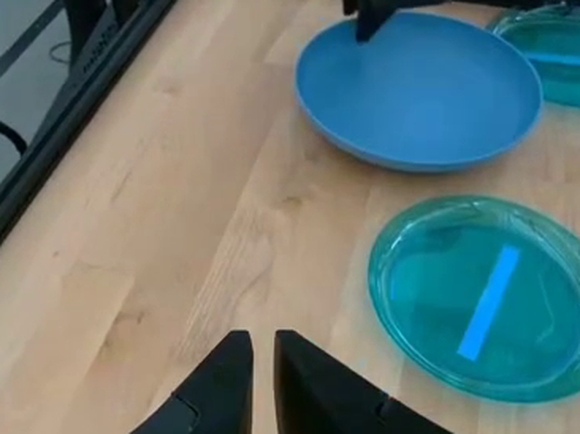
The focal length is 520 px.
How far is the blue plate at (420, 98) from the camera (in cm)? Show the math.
Real span ≈ 19.5 cm
Edge pixels: (297, 91), (541, 91)
Span in pixels = 541 - 297 = 244 px
Distance from the camera = focal length * real span / span in pixels = 520 * 19.5 / 244 = 41.6 cm
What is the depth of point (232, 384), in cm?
7.8
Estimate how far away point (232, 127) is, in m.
0.448
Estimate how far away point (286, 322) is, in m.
0.342
